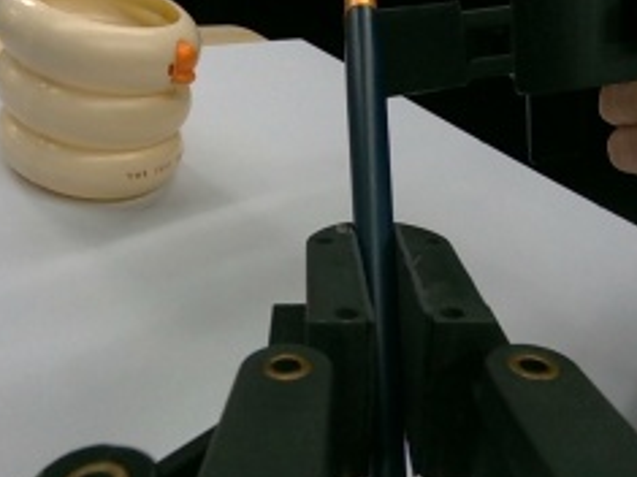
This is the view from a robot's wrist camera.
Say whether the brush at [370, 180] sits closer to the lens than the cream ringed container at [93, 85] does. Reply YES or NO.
YES.
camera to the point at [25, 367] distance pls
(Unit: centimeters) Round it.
Approximately 23 centimeters.
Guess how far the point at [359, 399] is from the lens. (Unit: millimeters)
Approximately 78 millimeters.
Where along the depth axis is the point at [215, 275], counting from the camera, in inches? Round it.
Approximately 12 inches.
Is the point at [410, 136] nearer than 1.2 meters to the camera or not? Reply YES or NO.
YES.
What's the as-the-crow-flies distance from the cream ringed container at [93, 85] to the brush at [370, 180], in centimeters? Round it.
Approximately 22 centimeters.
